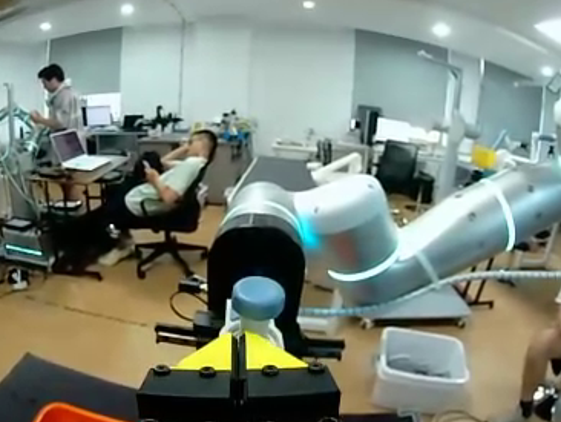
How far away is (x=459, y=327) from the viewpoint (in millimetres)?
1842

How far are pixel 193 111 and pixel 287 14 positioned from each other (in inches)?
78.96

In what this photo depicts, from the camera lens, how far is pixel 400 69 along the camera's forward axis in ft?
15.25

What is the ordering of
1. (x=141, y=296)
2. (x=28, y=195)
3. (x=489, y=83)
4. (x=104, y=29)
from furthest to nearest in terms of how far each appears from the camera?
1. (x=489, y=83)
2. (x=104, y=29)
3. (x=28, y=195)
4. (x=141, y=296)

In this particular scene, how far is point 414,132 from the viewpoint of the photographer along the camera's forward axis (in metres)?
4.76

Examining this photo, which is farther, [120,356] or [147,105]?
[147,105]

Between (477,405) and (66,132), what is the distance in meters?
3.10

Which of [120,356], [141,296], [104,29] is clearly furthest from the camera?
[104,29]

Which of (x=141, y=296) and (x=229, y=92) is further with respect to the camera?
(x=229, y=92)

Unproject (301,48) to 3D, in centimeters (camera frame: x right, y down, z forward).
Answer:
(37.5, -245.1, 450.0)

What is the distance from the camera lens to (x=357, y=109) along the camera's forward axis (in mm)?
4835

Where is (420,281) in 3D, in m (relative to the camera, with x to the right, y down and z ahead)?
(0.170, 0.083, 0.360)

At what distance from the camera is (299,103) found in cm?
475.5

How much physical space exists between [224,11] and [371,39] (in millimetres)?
2294

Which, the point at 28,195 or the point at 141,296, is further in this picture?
the point at 28,195

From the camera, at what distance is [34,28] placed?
3.29 meters

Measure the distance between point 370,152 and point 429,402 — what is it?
3680 millimetres

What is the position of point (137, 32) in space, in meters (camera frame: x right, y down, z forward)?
(-2.201, -2.894, 4.289)

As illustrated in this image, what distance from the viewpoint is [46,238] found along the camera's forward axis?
1863 millimetres

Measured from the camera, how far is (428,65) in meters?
4.62

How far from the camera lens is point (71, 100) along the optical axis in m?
2.16

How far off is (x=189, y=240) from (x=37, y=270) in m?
1.32

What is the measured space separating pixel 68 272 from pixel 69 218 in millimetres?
397
